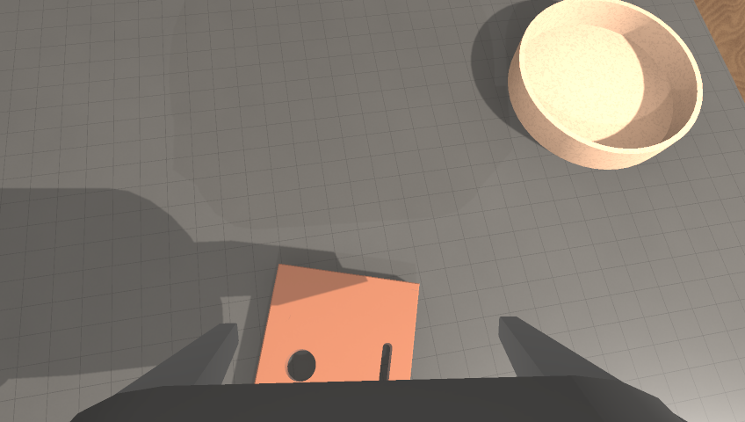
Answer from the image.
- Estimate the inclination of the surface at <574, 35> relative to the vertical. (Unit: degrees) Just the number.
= 90
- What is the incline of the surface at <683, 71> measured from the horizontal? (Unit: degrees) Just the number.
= 89
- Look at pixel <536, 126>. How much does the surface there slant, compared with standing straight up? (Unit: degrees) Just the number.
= 2
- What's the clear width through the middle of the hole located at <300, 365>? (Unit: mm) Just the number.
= 13
